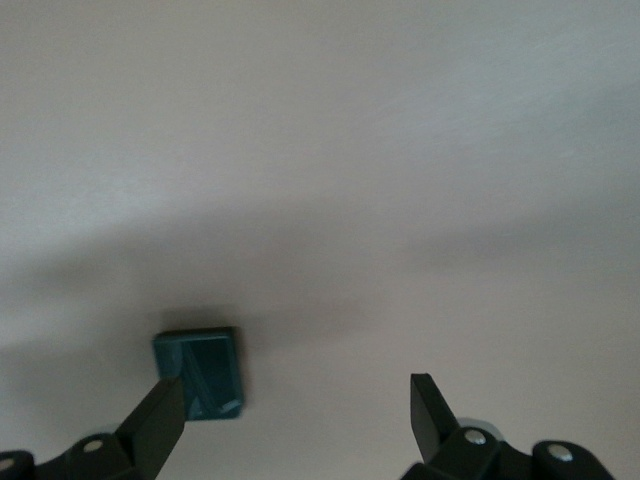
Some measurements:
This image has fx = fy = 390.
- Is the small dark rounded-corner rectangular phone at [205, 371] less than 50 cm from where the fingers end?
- Yes
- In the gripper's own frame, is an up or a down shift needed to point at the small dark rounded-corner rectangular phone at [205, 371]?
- Down
